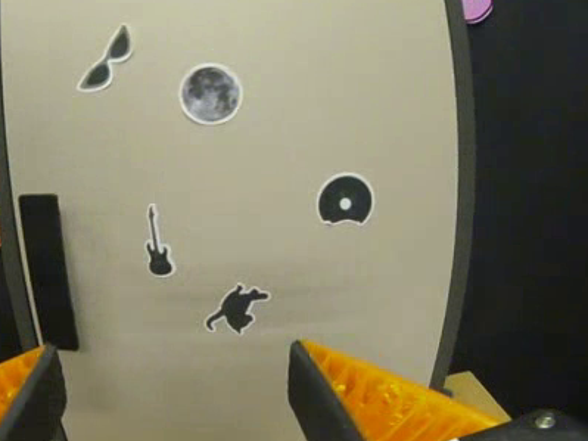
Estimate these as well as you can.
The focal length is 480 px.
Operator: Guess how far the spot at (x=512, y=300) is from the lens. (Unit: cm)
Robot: 102.2
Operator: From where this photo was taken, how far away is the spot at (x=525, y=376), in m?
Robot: 1.078
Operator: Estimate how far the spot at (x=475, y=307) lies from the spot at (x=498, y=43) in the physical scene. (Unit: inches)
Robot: 25.1
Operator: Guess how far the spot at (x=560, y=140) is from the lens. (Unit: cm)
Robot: 93.0
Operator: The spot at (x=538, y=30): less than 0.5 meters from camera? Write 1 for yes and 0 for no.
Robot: 0
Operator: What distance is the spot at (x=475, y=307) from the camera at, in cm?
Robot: 102.2
